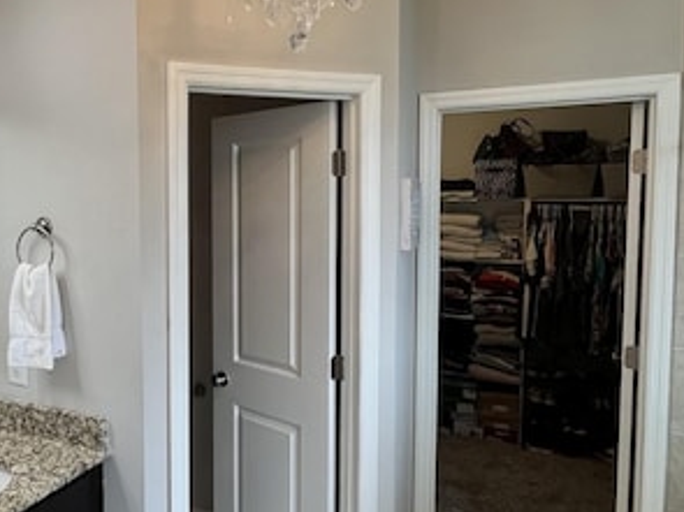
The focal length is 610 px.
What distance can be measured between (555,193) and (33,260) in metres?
3.68

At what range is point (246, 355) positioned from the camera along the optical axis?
256 centimetres

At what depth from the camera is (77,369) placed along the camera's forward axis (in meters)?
1.86

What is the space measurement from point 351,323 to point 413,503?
1.00 m

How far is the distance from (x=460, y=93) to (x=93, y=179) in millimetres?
1502

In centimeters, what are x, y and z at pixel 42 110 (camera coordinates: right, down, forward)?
(-98, -48, 182)

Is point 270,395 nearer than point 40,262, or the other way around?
point 40,262

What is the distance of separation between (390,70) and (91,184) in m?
1.09

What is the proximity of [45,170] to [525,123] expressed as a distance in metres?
3.58

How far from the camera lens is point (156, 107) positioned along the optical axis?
1.78m

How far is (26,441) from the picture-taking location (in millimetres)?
1862

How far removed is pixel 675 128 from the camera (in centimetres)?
250

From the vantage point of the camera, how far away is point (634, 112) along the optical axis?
2629 mm

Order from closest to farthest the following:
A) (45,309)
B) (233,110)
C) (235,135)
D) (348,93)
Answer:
1. (45,309)
2. (348,93)
3. (235,135)
4. (233,110)

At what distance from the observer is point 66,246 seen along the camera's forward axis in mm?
1829

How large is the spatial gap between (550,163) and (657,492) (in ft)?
8.17

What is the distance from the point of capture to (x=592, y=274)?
4.48m

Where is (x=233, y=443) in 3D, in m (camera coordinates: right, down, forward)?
(-0.49, 0.81, 2.64)

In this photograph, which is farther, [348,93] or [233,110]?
[233,110]

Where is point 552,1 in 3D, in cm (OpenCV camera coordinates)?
(73, -96, 253)

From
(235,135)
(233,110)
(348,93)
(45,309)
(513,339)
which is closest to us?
(45,309)

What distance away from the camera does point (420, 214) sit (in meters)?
2.60

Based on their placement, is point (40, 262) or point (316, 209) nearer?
point (40, 262)
